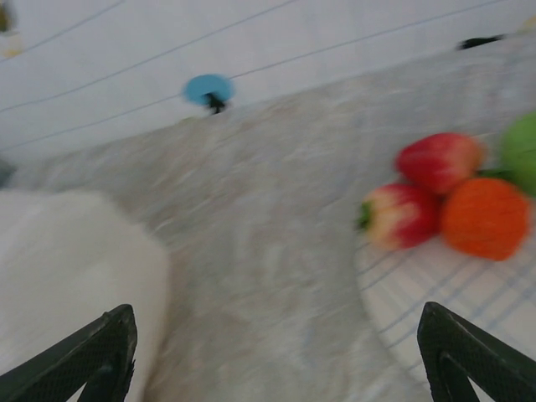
1. Is the wrinkled green fruit at <517, 150> beyond where the jaws end up after a 4.1 inches advance along their pointing direction?
yes
2. am i left of the wrinkled green fruit at <517, 150>
yes
3. How far ahead of your fingertips is the red fruit at <444, 159>, counting only the way the gripper faces? Use a full sentence.
The axial distance from the jaws to the red fruit at <444, 159> is 7.8 inches.
4. How far must I translate sideways so my jaws align with the red fruit at <444, 159>? Use a full sentence.
The horizontal offset in the image from the tool tip to the red fruit at <444, 159> is 5.6 inches right.
